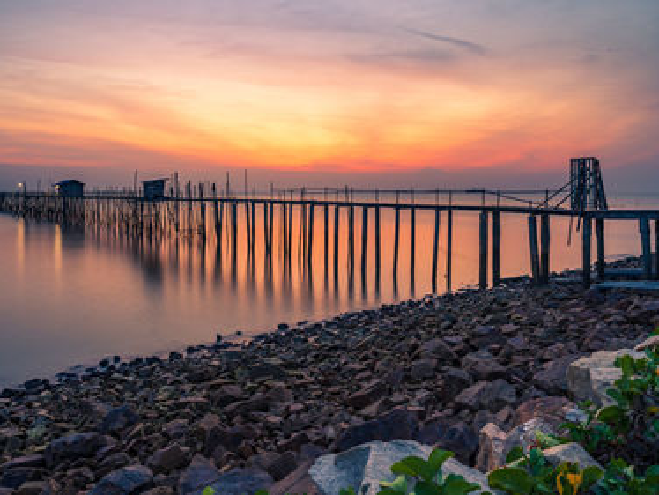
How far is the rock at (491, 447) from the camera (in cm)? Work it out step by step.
Edge pixels: (492, 422), (486, 472)
Actual span: about 34.2 cm
Apparent span = sqrt((492 - 486)^2 + (472 - 422)^2) = 50 px
Focal length: about 580 px
Depth = focal length * actual span / apparent span = 580 * 34.2 / 50 = 396.7 cm
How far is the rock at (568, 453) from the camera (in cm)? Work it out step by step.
Edge pixels: (542, 453), (599, 463)
Actual span: about 28.2 cm
Apparent span = sqrt((599 - 542)^2 + (463 - 453)^2) = 58 px
Depth = focal length * actual span / apparent span = 580 * 28.2 / 58 = 282.0 cm
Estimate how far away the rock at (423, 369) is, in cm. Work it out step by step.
Edge pixels: (410, 370), (437, 370)
Actual span: about 37.4 cm
Apparent span = 437 - 410 = 27 px
Depth = focal length * actual span / apparent span = 580 * 37.4 / 27 = 803.4 cm
